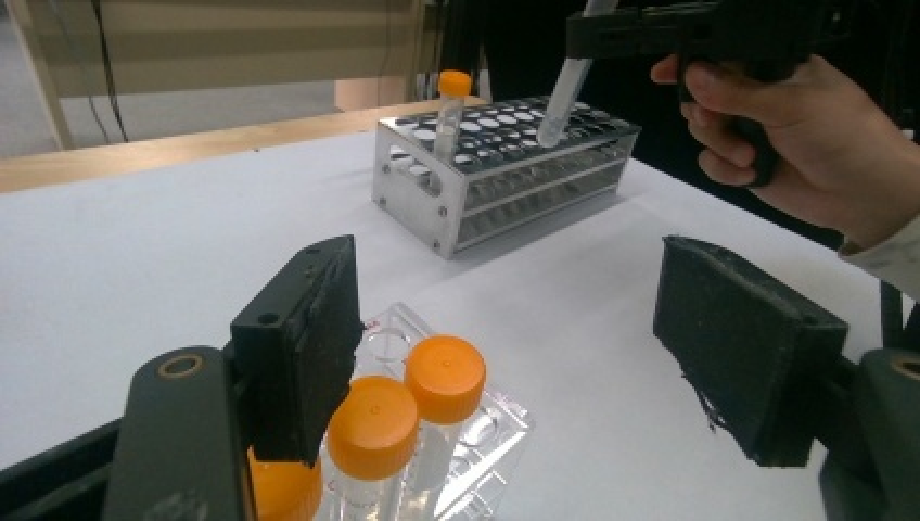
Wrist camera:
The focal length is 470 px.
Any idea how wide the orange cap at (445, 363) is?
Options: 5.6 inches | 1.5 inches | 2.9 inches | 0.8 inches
0.8 inches
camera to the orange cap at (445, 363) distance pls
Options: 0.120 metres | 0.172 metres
0.120 metres
